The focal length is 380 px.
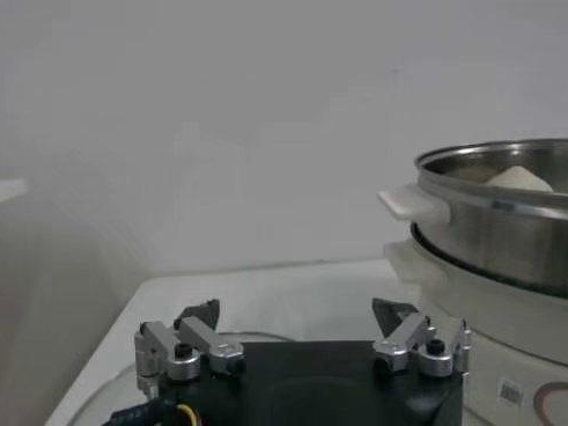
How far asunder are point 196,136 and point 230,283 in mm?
253

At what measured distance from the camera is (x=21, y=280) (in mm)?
685

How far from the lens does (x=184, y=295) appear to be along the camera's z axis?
613mm

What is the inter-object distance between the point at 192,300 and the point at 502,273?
451 millimetres

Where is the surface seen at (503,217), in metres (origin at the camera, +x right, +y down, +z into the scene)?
(0.156, 0.003, 0.273)

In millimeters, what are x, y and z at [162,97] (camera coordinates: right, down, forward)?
(-194, -183, 606)

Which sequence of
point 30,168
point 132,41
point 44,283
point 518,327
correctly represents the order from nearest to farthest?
point 518,327 < point 132,41 < point 30,168 < point 44,283

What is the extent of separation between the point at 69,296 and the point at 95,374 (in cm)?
32.2

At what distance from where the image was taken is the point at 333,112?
0.627m

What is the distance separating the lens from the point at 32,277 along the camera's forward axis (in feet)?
2.246

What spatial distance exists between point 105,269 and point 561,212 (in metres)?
0.679

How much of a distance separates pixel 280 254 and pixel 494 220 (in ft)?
1.492

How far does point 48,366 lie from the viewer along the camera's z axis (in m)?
0.740

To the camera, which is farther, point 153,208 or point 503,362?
point 153,208

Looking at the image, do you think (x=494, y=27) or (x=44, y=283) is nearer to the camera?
(x=494, y=27)

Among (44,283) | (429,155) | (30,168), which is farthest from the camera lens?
(44,283)

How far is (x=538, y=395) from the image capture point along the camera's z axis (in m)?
0.279

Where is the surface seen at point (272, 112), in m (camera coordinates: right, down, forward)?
(-0.019, -0.162, 0.622)

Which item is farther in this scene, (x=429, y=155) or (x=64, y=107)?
(x=64, y=107)

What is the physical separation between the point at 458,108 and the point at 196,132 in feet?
1.425

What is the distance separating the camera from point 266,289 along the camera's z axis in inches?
24.26

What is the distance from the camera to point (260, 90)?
61.1cm

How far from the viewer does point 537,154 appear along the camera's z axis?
47.0cm
